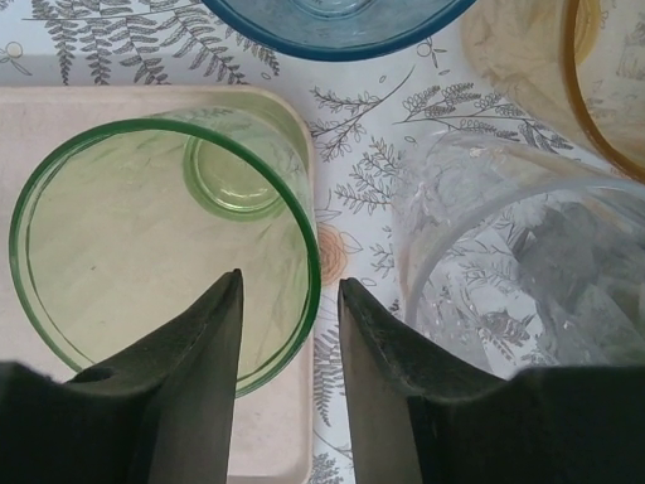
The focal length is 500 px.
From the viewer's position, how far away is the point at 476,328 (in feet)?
0.977

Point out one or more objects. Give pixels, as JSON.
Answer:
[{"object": "green glass", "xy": [161, 237]}]

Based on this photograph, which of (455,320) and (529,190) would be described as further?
(455,320)

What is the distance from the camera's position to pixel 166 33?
0.775 feet

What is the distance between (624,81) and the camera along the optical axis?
0.802 ft

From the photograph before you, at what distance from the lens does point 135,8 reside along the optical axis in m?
0.232

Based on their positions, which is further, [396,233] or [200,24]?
[396,233]

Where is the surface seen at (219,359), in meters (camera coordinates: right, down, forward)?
(-0.021, 0.024, 0.101)

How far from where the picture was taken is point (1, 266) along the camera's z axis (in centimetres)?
28.2

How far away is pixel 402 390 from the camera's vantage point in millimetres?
65

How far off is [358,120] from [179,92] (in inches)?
3.61

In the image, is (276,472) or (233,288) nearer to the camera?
(233,288)

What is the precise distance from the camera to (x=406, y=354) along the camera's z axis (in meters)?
0.089

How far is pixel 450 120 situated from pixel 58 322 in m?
0.200

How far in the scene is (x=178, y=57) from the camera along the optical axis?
240 mm

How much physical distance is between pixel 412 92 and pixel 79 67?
0.169 m

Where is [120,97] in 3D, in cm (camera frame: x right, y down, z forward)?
(-10.3, -7.4, 24.5)

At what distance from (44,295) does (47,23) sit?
170mm
